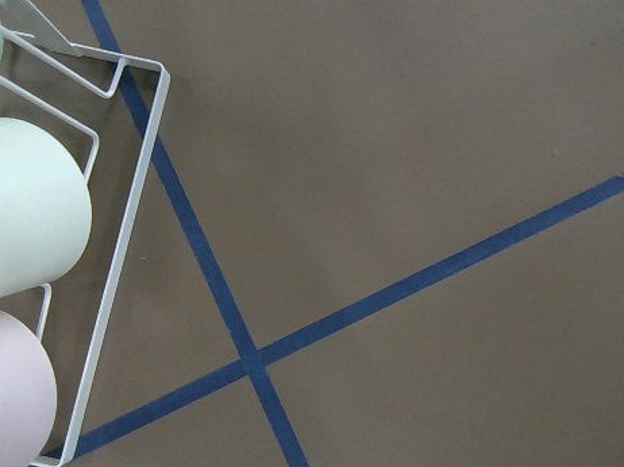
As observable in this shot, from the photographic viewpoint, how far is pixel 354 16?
0.373 metres

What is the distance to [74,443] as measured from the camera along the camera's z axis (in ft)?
1.143

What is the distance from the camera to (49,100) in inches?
14.81

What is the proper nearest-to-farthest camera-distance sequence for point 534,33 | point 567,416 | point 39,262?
point 39,262, point 567,416, point 534,33

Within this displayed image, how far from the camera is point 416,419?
344 mm

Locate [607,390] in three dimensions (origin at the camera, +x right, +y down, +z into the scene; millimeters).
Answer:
(161, 86, 340)

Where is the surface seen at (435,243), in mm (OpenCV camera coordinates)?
(70, 6, 355)

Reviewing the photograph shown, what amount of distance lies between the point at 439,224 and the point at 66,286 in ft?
0.703

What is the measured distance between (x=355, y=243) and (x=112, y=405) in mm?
161

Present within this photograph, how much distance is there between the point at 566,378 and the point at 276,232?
0.590 feet

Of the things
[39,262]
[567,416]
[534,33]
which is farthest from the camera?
[534,33]

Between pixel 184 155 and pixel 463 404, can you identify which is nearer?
pixel 463 404

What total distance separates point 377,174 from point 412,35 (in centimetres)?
8.8

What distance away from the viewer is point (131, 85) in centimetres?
37.5

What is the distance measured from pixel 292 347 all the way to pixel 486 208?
0.444 ft

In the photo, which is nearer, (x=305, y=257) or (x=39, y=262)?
(x=39, y=262)

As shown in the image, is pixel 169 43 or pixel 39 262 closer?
pixel 39 262

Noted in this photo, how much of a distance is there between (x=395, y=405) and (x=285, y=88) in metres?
0.192

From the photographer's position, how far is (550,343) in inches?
13.58

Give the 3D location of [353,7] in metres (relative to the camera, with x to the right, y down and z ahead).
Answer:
(0.025, -0.136, 0.374)

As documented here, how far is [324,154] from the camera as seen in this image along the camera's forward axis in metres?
0.364

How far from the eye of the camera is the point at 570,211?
13.91 inches

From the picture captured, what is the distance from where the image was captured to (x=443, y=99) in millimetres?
365
